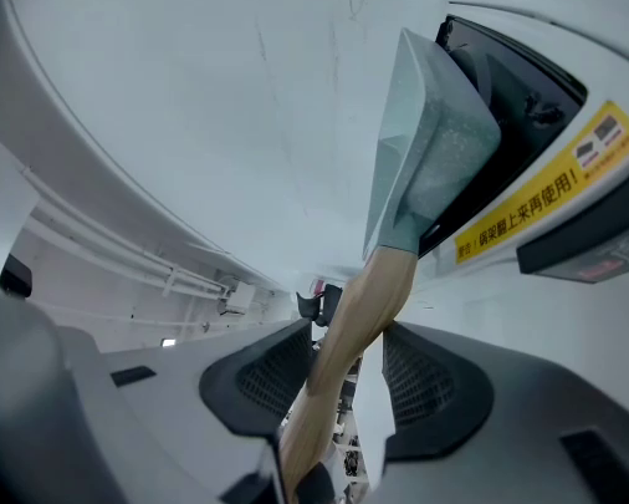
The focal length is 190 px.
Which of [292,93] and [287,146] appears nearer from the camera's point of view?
[292,93]

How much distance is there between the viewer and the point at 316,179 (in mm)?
415

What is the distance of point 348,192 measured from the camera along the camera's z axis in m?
0.423

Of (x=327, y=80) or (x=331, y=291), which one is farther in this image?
(x=331, y=291)

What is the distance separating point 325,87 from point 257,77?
105mm

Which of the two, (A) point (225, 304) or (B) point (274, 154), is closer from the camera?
(B) point (274, 154)

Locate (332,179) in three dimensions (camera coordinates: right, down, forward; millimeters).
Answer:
(38, -161, 398)

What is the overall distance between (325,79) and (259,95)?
0.115m

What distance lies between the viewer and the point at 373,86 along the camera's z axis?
0.598 ft

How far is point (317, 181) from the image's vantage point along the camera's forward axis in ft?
1.376

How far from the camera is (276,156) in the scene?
0.374 m

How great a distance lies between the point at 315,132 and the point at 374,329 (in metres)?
0.317

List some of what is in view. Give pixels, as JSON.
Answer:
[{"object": "pan", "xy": [430, 147]}, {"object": "handle", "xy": [361, 310]}]

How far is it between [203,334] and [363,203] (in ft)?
12.045

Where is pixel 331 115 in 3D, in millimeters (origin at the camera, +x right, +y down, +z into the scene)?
(20, -211, 246)

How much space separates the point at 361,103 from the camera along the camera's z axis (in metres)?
0.213

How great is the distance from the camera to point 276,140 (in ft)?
1.081

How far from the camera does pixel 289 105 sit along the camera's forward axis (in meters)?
0.248
